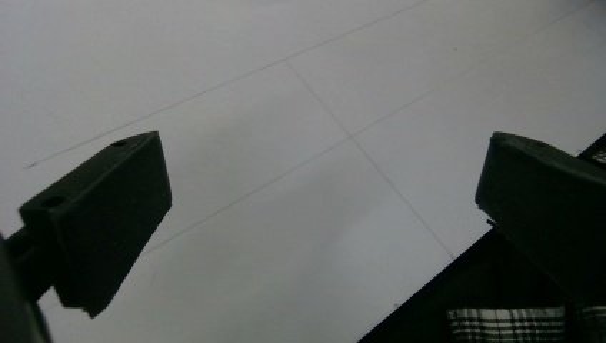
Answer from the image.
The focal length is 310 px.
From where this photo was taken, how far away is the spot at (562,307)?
220 millimetres
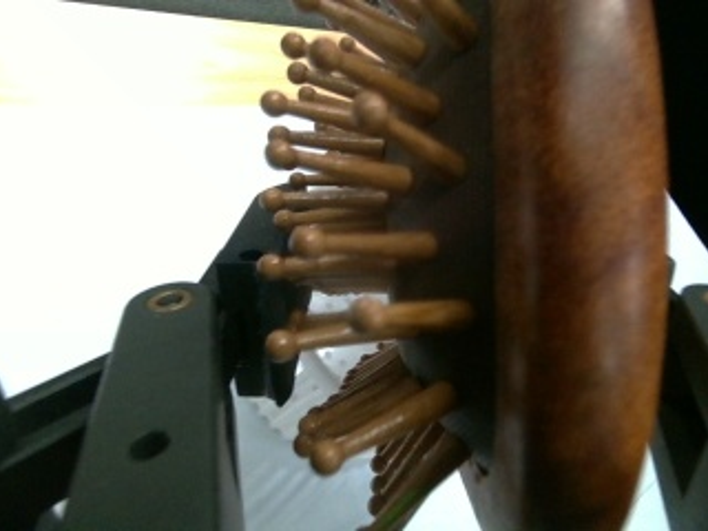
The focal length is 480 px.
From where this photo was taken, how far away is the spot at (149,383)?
65 millimetres
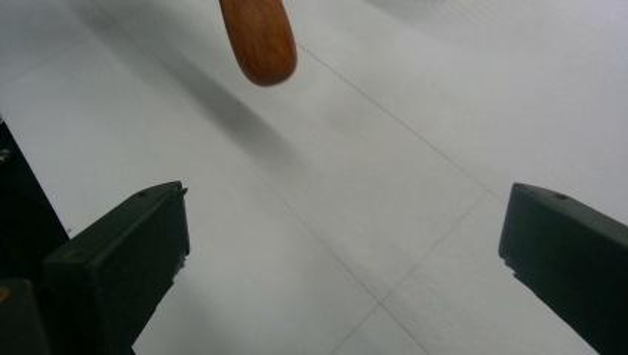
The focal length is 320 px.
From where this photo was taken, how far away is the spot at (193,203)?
198 millimetres
